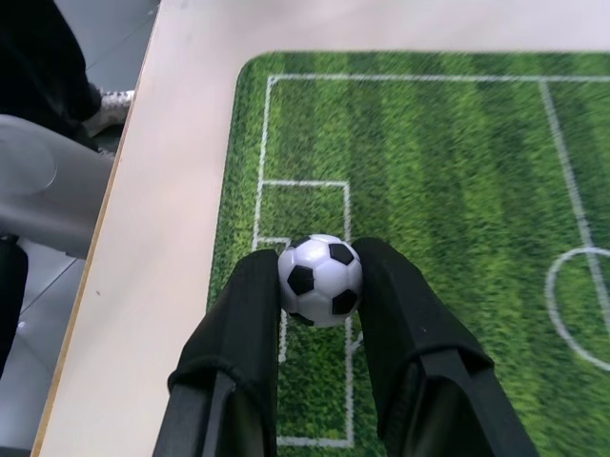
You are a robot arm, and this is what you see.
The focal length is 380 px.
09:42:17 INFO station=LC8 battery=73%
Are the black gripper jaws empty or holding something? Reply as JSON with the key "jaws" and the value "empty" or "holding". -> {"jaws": "holding"}
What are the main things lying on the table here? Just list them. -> a small soccer ball, a green pitch mat
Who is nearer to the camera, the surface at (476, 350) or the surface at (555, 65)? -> the surface at (476, 350)
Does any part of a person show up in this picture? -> Yes, a shoe and a dark trouser leg show at the upper left.
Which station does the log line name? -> LC8
